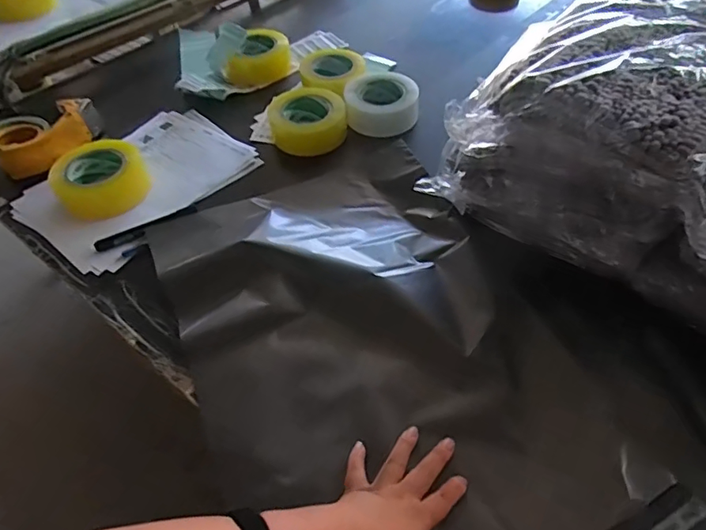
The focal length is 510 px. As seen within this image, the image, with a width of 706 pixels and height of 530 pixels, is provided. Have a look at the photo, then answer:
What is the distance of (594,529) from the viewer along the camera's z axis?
17.44 inches

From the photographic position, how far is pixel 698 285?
53.2cm

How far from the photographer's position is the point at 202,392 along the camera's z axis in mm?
583

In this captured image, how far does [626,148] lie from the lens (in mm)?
483

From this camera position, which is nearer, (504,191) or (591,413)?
(591,413)

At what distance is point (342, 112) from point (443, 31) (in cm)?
35.9

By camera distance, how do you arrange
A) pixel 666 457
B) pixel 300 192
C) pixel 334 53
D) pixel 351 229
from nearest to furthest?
pixel 666 457
pixel 351 229
pixel 300 192
pixel 334 53

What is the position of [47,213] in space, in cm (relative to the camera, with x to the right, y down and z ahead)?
(-44.7, -7.6, 79.6)

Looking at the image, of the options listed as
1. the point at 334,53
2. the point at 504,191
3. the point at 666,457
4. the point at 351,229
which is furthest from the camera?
the point at 334,53

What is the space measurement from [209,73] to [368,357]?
2.247 feet

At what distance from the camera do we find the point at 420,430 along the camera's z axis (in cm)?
53.0

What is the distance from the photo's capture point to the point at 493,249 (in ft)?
2.169

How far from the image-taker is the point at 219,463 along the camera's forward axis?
547 millimetres

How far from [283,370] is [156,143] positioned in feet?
1.592

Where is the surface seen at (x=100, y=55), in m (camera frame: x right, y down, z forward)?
(-0.494, -0.411, 1.052)

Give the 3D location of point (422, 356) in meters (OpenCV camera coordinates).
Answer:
(0.080, 0.104, 0.575)

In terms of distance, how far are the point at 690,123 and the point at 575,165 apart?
0.113 m

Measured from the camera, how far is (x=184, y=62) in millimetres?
1039

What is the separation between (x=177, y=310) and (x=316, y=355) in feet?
0.600

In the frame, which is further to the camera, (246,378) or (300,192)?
(300,192)

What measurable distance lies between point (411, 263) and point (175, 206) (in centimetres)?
35.9

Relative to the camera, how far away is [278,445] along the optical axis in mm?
539

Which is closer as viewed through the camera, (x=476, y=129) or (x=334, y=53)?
(x=476, y=129)
